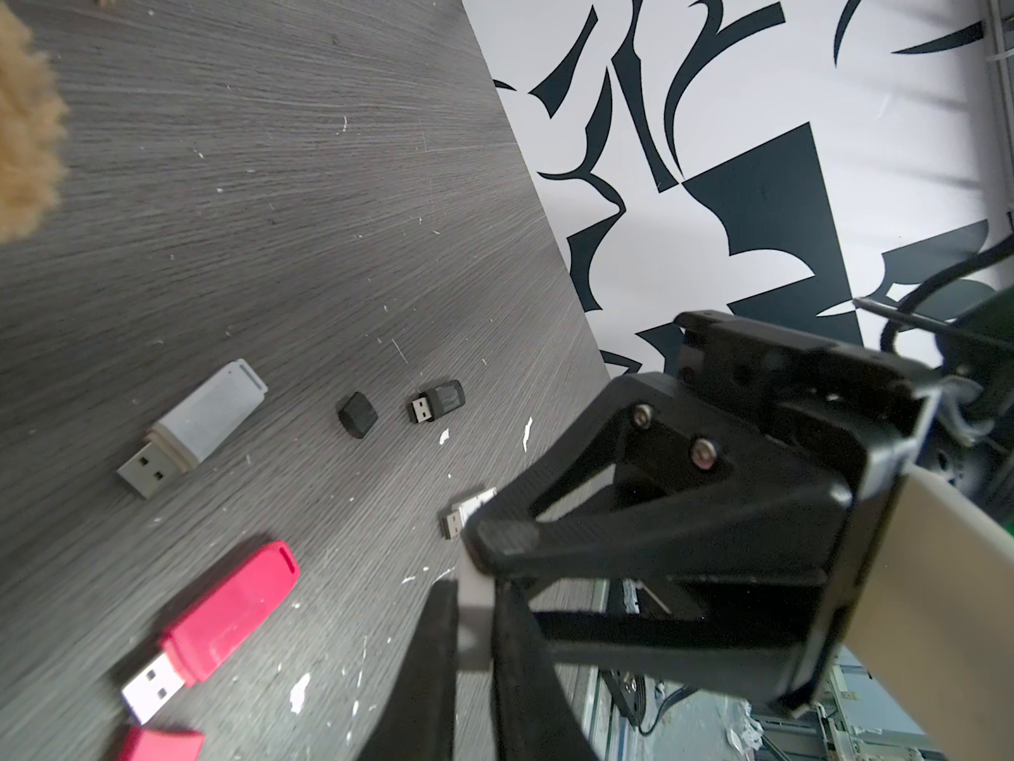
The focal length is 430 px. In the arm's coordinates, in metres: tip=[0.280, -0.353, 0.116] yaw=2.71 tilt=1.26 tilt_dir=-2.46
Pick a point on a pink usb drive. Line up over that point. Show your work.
Pink usb drive: pixel (217, 624)
Spot straight below the gripper: (249, 621)
Offset right in the image ≈ -0.009 m
Offset up in the image ≈ -0.001 m
Image right, in the arm's axes = (cos(yaw), sin(yaw)) = (cos(2.71), sin(2.71)) = (-0.908, 0.418)
Image up, in the arm's axes = (-sin(yaw), cos(yaw)) = (-0.418, -0.908)
Move = offset right × image right + offset up × image up = -0.009 × (-0.908, 0.418) + (-0.001) × (-0.418, -0.908) = (0.009, -0.003) m
Goal = tip + move = (0.280, -0.353) + (0.009, -0.003) = (0.289, -0.356) m
Length of the move = √(0.009² + (-0.003)²) = 0.009 m
Lined up already (within 0.02 m)? 0.009 < 0.02, so yes
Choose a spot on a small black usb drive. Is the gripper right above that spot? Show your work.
Small black usb drive: pixel (441, 400)
Spot straight below the gripper: (249, 621)
Offset right in the image ≈ 0.093 m
Offset up in the image ≈ 0.116 m
Image right, in the arm's axes = (cos(yaw), sin(yaw)) = (cos(2.71), sin(2.71)) = (-0.908, 0.418)
Image up, in the arm's axes = (-sin(yaw), cos(yaw)) = (-0.418, -0.908)
Move = offset right × image right + offset up × image up = 0.093 × (-0.908, 0.418) + 0.116 × (-0.418, -0.908) = (-0.133, -0.066) m
Goal = tip + move = (0.280, -0.353) + (-0.133, -0.066) = (0.147, -0.419) m
Length of the move = √((-0.133)² + (-0.066)²) = 0.148 m
Lined up (within 0.02 m)? 0.148 ≥ 0.02, so no
